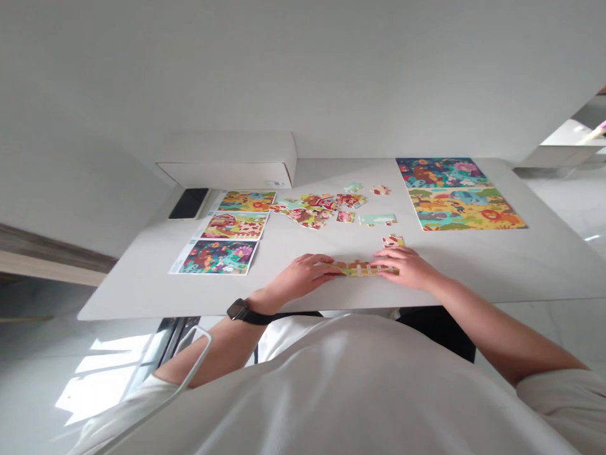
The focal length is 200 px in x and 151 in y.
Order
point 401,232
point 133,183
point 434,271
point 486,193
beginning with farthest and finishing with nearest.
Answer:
point 133,183
point 486,193
point 401,232
point 434,271

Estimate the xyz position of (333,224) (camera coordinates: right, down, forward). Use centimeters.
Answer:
(9.1, -1.1, 56.9)

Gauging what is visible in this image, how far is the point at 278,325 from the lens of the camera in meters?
0.558

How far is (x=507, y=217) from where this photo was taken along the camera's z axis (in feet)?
1.628

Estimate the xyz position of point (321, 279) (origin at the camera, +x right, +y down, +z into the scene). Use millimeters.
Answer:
(43, 148, 425)

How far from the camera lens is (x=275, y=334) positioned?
0.529 meters

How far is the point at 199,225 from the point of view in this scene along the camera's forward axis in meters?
0.640

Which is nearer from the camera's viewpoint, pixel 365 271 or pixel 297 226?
pixel 365 271

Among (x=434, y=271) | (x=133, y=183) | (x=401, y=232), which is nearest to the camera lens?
(x=434, y=271)

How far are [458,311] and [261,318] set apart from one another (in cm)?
36.0

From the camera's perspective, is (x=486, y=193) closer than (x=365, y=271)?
No

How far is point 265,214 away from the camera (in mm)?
635

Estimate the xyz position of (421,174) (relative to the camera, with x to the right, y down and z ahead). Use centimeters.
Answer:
(43.6, -26.0, 67.0)

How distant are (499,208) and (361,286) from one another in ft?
1.877

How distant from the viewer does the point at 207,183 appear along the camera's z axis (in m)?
0.742

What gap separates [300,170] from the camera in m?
0.752

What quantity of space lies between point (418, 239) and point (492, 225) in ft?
0.801

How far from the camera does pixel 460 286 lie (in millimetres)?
319

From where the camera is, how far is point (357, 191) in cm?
65.3

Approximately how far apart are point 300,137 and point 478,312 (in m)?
0.809

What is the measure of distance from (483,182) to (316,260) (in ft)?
2.342

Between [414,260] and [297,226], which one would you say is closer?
[414,260]

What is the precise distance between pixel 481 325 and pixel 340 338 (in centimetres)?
24.9
